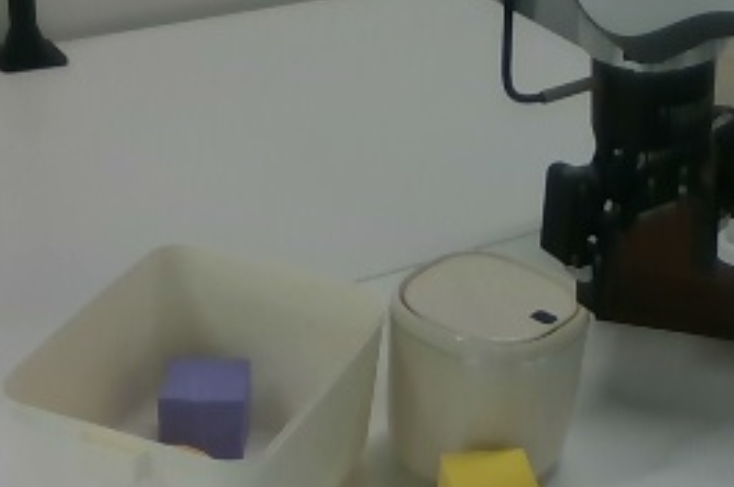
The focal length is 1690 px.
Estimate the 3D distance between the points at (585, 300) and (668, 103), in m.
0.142
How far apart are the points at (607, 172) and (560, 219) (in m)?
0.040
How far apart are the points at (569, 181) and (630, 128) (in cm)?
4.7
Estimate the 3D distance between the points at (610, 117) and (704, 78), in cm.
5.9
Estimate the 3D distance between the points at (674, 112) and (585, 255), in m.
0.107
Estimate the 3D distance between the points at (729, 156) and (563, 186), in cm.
12.9
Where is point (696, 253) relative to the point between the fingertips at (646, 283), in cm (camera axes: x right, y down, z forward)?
3.4, -2.1, 1.9
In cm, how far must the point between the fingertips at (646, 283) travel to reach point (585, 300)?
5.5
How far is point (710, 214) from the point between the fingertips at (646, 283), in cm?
6.0
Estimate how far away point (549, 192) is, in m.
1.015
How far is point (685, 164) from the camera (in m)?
1.028
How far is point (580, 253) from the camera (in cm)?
103.3
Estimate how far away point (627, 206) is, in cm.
102.1
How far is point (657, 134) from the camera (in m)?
0.986
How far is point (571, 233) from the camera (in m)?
1.014
